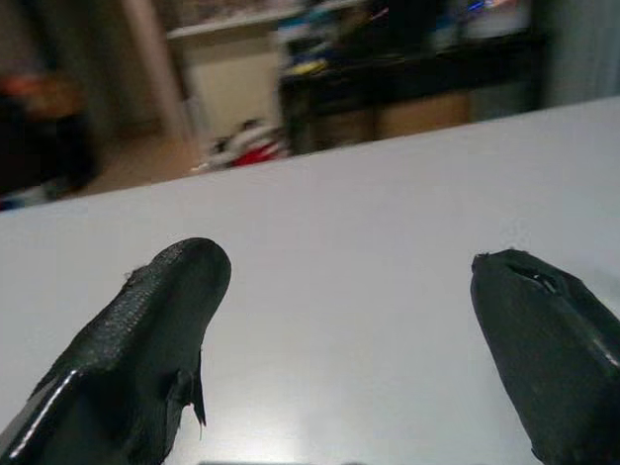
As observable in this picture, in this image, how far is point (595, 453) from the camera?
0.063m

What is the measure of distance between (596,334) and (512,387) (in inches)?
0.96

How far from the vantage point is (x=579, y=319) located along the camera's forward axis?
6.7cm

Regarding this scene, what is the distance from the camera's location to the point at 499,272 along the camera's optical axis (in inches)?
3.38

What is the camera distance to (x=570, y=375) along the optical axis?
67 mm

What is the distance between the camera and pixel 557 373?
6.9cm

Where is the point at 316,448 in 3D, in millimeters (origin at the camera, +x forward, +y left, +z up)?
(231, -4, -124)

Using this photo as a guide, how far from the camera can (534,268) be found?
0.078 metres

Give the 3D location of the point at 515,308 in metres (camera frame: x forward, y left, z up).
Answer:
(0.081, -0.042, -0.015)

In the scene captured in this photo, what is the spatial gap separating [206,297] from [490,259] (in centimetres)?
6.4

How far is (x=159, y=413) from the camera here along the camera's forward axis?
0.224 ft

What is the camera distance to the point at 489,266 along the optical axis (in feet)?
0.296

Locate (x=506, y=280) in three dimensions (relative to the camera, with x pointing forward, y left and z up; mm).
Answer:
(83, -41, -10)

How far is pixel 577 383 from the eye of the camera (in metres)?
0.065
